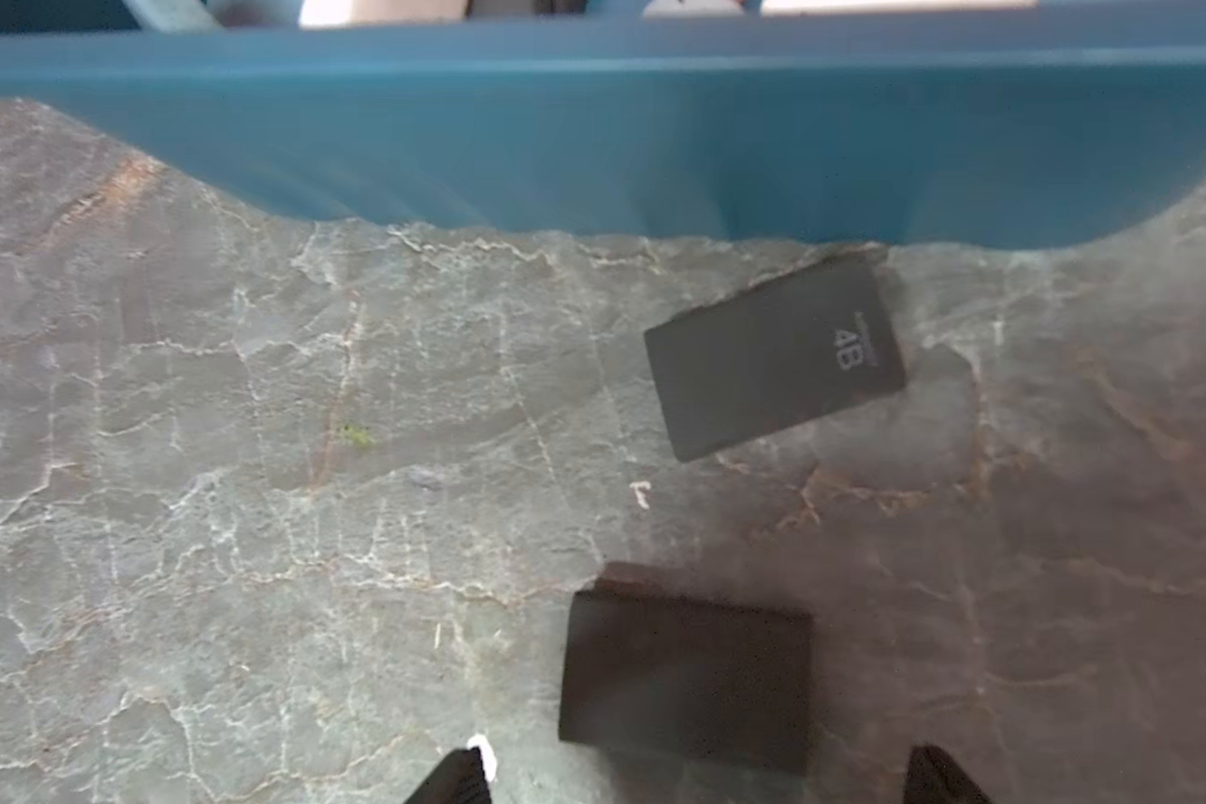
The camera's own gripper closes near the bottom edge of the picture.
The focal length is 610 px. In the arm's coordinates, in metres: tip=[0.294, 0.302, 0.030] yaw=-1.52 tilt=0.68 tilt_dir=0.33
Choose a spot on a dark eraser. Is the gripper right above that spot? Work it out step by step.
Dark eraser: pixel (684, 677)
Going straight down, the gripper lands at: (710, 772)
Error right in the picture ≈ -0.004 m
Error up in the picture ≈ 0.014 m
Picture right, in the arm's axes = (cos(yaw), sin(yaw)) = (cos(-1.52), sin(-1.52)) = (0.051, -0.999)
Picture up, in the arm's axes = (-sin(yaw), cos(yaw)) = (0.999, 0.051)
Move = error right × picture right + error up × picture up = -0.004 × (0.051, -0.999) + 0.014 × (0.999, 0.051) = (0.014, 0.005) m
New position = tip + move = (0.294, 0.302) + (0.014, 0.005) = (0.308, 0.307) m
Length of the move = √(0.014² + 0.005²) = 0.015 m
Lined up (within 0.02 m)? 0.015 < 0.02, so yes
